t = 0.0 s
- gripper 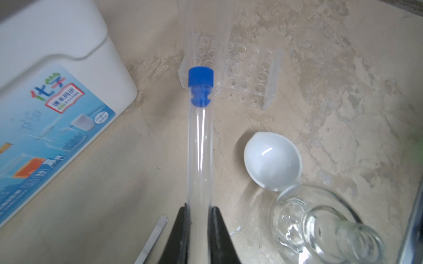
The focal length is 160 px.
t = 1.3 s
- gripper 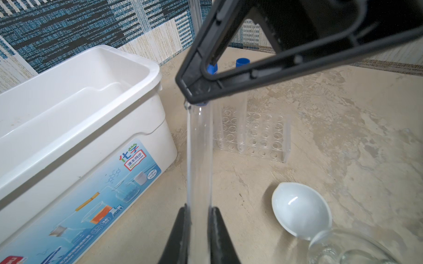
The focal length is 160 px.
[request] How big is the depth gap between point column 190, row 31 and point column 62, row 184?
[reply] About 0.520 metres.
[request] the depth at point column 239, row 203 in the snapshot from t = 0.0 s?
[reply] About 0.193 metres.
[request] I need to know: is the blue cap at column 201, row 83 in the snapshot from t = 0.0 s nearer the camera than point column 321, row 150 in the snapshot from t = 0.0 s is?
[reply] Yes.
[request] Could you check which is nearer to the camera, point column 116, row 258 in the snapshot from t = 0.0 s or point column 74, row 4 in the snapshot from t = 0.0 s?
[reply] Point column 74, row 4 in the snapshot from t = 0.0 s.
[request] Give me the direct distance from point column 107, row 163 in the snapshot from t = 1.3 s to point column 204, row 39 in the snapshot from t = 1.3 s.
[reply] About 0.184 metres.
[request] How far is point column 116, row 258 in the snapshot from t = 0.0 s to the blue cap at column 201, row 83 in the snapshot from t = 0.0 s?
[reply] About 0.206 metres.
